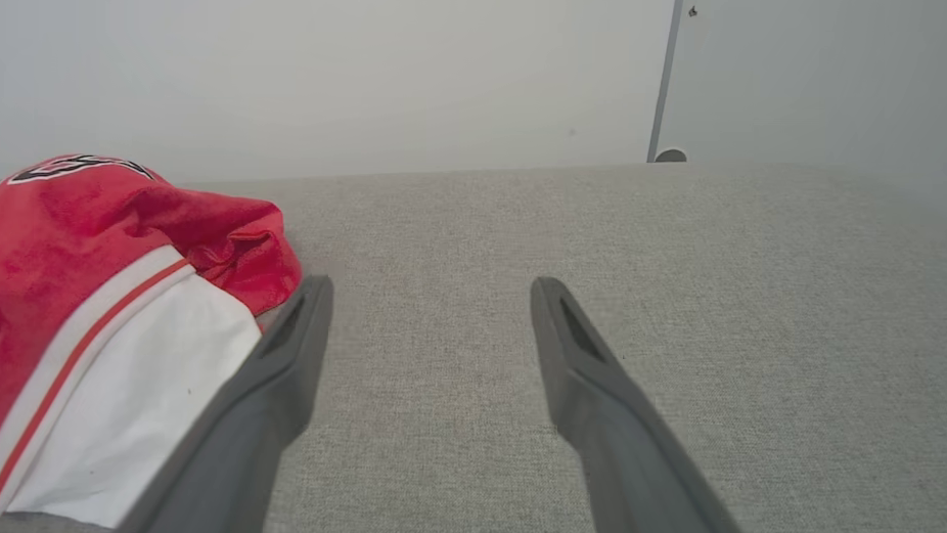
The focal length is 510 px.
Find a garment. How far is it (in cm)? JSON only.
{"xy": [87, 251], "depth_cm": 21.7}
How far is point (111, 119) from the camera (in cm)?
64.2
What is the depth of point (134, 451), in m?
0.21
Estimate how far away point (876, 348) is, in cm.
25.5
